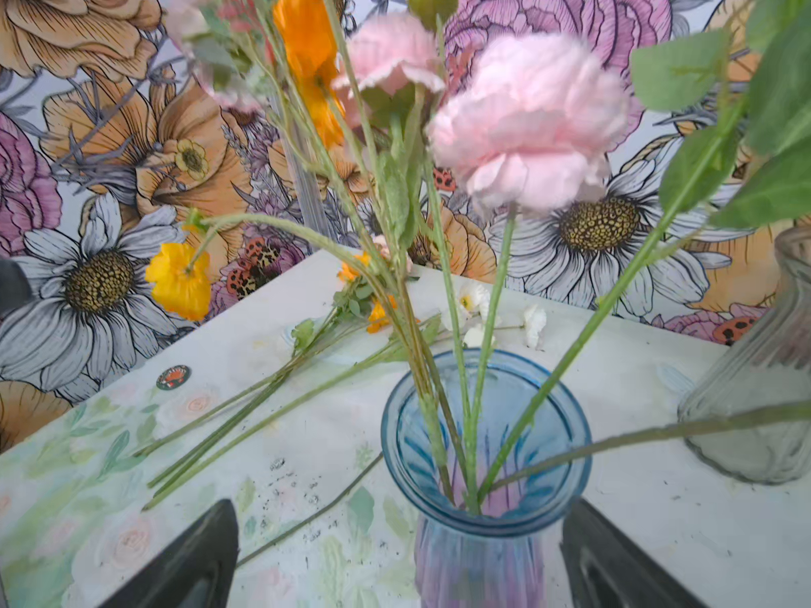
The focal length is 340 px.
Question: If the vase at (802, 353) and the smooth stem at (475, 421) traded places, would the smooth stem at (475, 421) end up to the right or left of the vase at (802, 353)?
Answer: Right

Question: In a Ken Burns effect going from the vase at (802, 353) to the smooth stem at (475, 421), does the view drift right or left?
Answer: Left

